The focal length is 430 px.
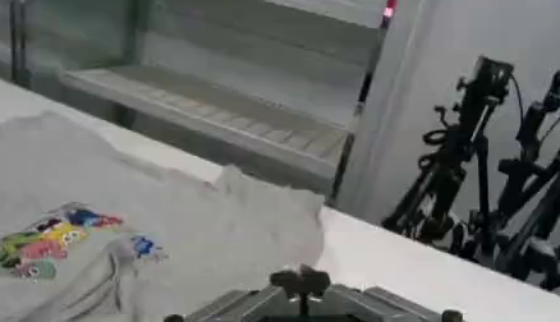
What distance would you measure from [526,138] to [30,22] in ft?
4.345

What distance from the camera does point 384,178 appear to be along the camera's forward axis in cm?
151.1

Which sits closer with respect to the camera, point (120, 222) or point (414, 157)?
point (120, 222)

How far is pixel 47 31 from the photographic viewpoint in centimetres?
125.1

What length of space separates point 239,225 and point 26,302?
0.261 meters

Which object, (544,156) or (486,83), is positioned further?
(544,156)

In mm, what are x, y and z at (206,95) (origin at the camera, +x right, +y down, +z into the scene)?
(-240, -212, 1404)

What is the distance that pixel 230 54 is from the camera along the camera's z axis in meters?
1.481

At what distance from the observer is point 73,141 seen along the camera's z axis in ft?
2.232

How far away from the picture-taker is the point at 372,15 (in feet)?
3.123

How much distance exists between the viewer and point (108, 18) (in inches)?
56.75

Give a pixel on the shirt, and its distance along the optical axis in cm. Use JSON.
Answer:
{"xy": [67, 266], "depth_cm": 40.8}

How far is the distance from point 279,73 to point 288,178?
353mm

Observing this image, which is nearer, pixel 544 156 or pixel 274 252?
pixel 274 252

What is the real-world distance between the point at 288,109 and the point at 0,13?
1.337 meters

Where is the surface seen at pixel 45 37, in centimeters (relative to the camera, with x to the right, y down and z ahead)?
(-67.2, -35.1, 124.4)

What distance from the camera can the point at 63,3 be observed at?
1264mm

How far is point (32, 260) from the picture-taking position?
15.98 inches
